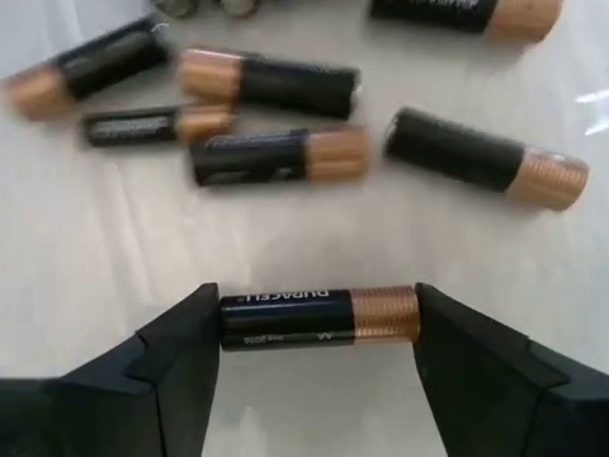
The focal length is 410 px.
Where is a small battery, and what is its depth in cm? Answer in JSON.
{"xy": [541, 178], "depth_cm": 10.3}
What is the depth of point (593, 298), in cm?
11.1
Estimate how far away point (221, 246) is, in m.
0.120
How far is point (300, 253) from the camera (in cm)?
11.8
